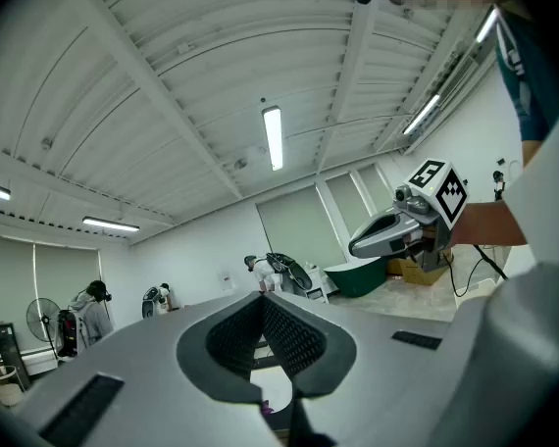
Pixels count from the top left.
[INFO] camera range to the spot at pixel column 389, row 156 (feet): 12
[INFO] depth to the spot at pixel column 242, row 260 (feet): 11
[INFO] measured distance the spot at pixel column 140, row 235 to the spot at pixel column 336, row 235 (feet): 18
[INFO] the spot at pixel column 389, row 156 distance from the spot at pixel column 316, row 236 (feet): 11
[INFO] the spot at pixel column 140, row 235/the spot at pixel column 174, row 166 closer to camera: spot at pixel column 174, row 166
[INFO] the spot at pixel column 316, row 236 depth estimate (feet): 12
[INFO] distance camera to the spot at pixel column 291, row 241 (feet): 12
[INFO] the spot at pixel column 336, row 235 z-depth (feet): 12
